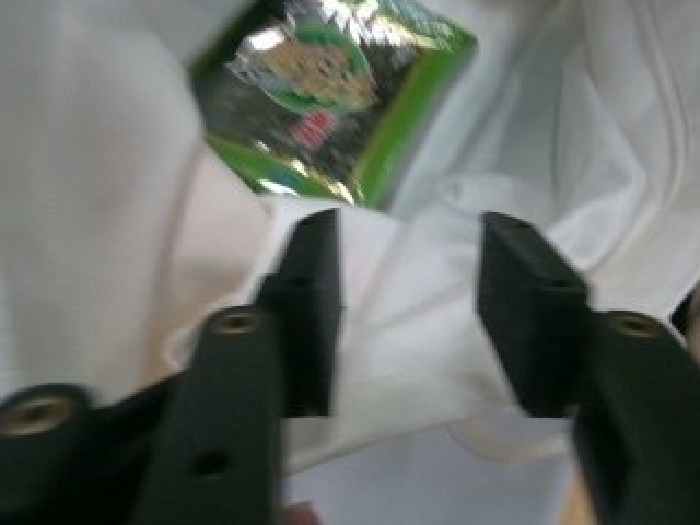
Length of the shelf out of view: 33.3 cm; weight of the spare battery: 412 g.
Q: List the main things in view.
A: shiny packet, white fabric, black gripper jaws
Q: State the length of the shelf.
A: 33.3 cm
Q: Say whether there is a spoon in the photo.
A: no
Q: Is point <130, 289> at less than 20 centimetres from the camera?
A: Yes
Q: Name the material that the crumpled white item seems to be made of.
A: fabric
